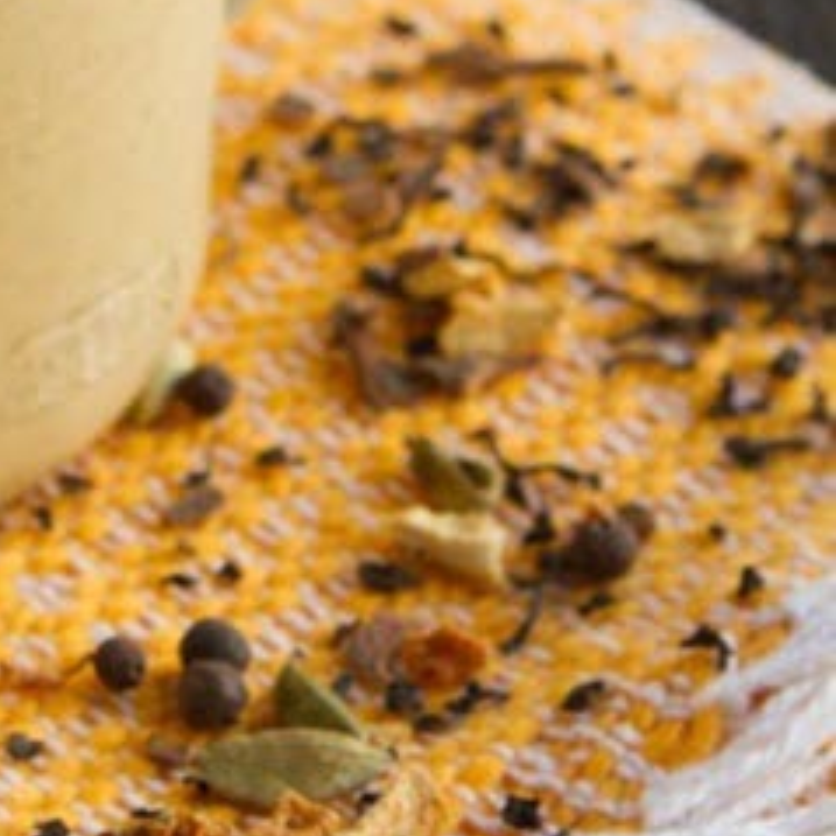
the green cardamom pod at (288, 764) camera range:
53 centimetres
